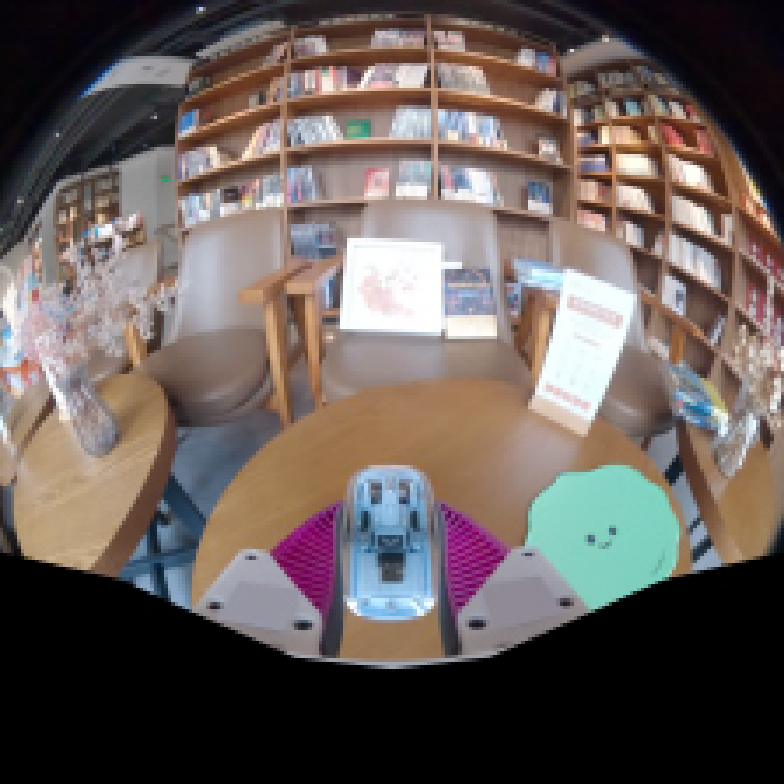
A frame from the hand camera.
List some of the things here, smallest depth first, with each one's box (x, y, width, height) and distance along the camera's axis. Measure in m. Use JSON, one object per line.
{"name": "green smiley coaster", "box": [525, 466, 154, 143], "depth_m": 0.255}
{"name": "white sign stand", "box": [532, 270, 105, 168], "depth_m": 0.332}
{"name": "brown leather chair", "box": [550, 217, 126, 221], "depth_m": 0.614}
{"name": "brown leather chair", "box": [322, 200, 210, 202], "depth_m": 0.748}
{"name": "brown leather chair", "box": [136, 206, 151, 221], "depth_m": 0.750}
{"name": "dark book", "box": [444, 270, 53, 70], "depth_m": 0.861}
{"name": "white picture board", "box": [340, 238, 104, 98], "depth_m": 0.871}
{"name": "dark book", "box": [528, 182, 25, 32], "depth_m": 1.494}
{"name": "dark book", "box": [220, 186, 22, 31], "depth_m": 1.504}

